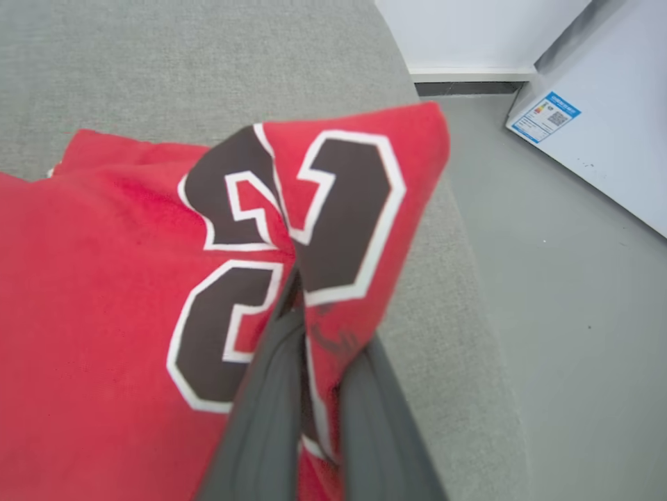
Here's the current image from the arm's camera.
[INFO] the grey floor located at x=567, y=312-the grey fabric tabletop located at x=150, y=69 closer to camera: The grey fabric tabletop.
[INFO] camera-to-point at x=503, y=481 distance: 6.6 inches.
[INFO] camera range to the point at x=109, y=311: 5.2 inches.
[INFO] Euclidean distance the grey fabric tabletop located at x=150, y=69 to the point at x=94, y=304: 5.9 inches.
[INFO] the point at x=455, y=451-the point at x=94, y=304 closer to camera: The point at x=94, y=304.
